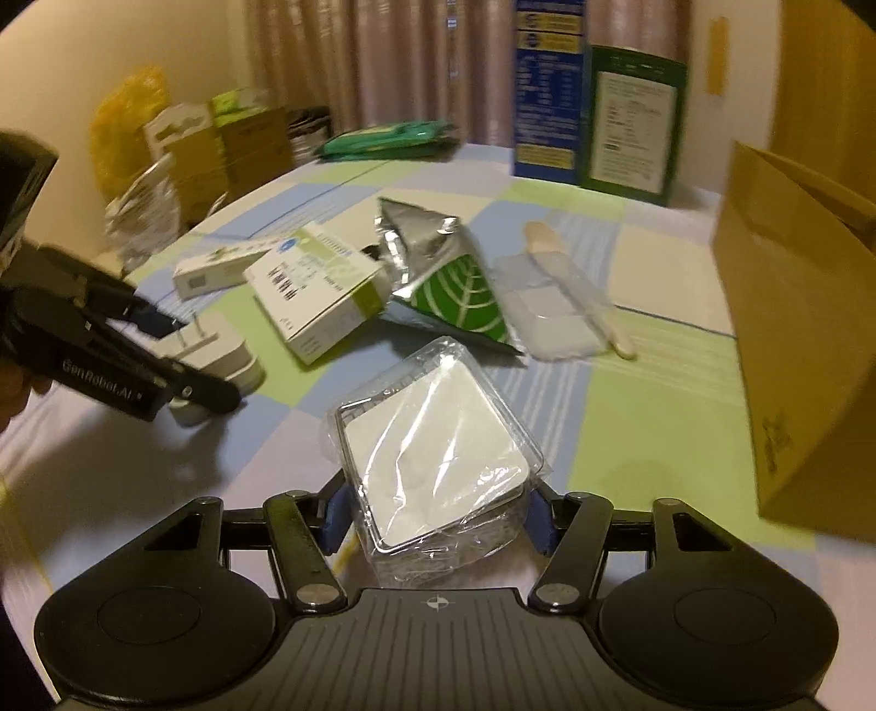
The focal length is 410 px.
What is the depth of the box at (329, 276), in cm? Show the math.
Real span ≈ 7.0 cm
Edge pixels: (271, 320), (361, 253)
Span in the image = √((361 - 271)² + (320 - 253)²) = 112 px
Depth = focal length × real span / span in the image = 410 × 7.0 / 112 = 25.6 cm
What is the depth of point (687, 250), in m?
0.35
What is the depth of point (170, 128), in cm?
103.1
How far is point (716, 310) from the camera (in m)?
0.28
